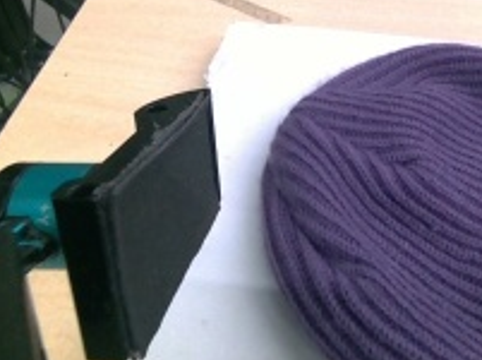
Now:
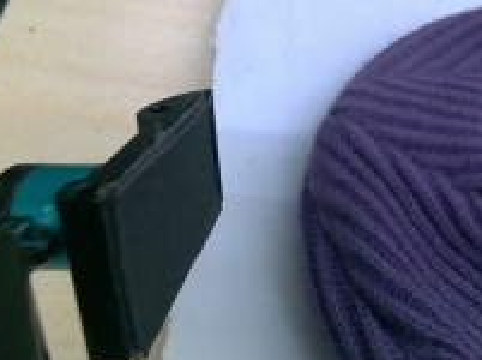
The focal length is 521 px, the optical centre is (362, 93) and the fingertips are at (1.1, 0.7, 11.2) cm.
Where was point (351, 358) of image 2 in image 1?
[291, 274]
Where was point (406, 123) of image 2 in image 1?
[346, 117]
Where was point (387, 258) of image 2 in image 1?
[323, 202]
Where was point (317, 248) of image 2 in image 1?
[271, 200]
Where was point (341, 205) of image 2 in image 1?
[291, 168]
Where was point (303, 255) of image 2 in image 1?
[261, 211]
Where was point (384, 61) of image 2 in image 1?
[335, 81]
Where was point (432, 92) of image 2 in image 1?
[369, 98]
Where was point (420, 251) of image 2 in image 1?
[351, 204]
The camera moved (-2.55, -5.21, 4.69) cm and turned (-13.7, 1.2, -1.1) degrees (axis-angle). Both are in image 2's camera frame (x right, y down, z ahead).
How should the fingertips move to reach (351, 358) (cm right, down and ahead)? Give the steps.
Same point in image 1: (291, 274)
Lens distortion: small
With the camera's turn undone = (291, 274) rotated by (13.7, -1.2, 1.1) degrees = (282, 142)
Disparity in y = 142 - 358 = -216 px
Pixels from centre = 142 - 93 = 49 px
Depth = (focal length · move down - pixels from centre · move ahead) / disparity = (521 · (-5.21) - 49 · 4.69) / (-216) = (-2714.41 - 229.81) / (-216) = -2944.22 / (-216) = 13.6 cm
Right of the camera = (x - centre x) · depth / focal length = (351 - 362) · 13.6 / 521 = -0.3 cm
Down from the camera = (y - centre y) · depth / focal length = (358 - 93) · 13.6 / 521 = 6.9 cm
From the fingertips = (right, down, depth) - fingertips = (-0.3, 6.9, 13.6) - (1.1, 0.7, 11.2) = (-1.4, 6.2, 2.4) cm
Is that point where the fingertips would close? no
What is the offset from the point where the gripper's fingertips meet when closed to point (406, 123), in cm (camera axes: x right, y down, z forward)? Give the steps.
Same point in image 1: (346, 117)
Lens distortion: small
With the camera's turn undone = (346, 117) rotated by (13.7, -1.2, 1.1) degrees = (335, -9)
Disparity in y = -9 - 123 = -132 px
Pixels from centre = -9 - 93 = -102 px
Depth = (focal length · move down - pixels from centre · move ahead) / disparity = (521 · (-5.21) - (-102) · 4.69) / (-132) = (-2714.41 - (-478.38)) / (-132) = -2236.03 / (-132) = 16.9 cm
Right of the camera = (x - centre x) · depth / focal length = (406 - 362) · 16.9 / 521 = 1.4 cm
Down from the camera = (y - centre y) · depth / focal length = (123 - 93) · 16.9 / 521 = 1.0 cm
From the fingertips = (right, down, depth) - fingertips = (1.4, 1.0, 16.9) - (1.1, 0.7, 11.2) = (0.3, 0.3, 5.7) cm
Is that point where the fingertips would close? no
